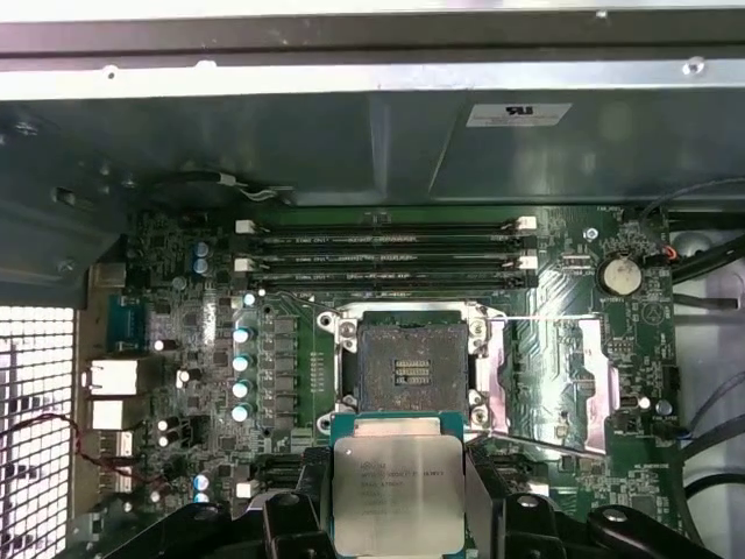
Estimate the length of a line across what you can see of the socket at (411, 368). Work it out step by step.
Physical size ≈ 5.8 cm
Edge pixels: (359, 368), (468, 368)
Size in pixels = 468 - 359 = 109 px
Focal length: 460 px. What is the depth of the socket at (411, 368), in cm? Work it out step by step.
Distance = focal length × physical size / size in pixels = 460 × 5.8 / 109 = 24.5 cm
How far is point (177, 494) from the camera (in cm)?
24.7
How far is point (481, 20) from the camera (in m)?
0.107
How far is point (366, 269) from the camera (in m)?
0.253
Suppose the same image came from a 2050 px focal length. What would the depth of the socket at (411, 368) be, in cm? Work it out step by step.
Distance = focal length × physical size / size in pixels = 2050 × 5.8 / 109 = 109.1 cm
